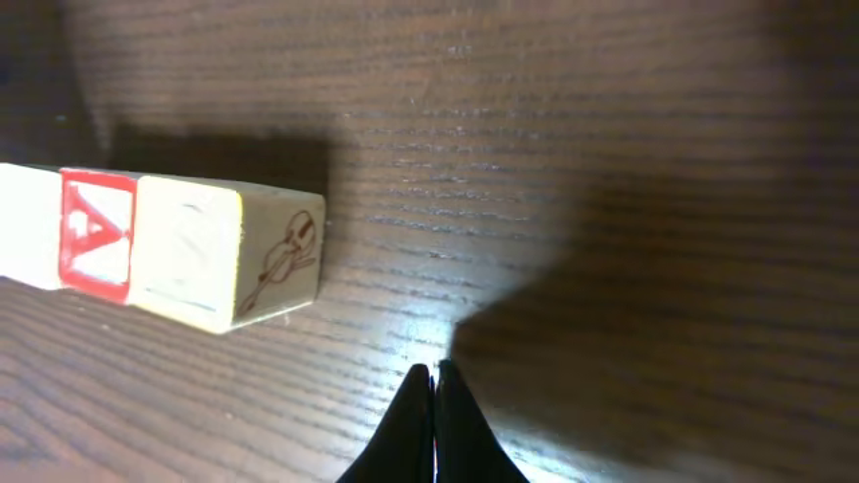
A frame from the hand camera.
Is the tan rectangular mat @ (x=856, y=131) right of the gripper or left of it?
Can't see any tan rectangular mat
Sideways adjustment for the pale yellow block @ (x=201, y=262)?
Left 4.6 cm
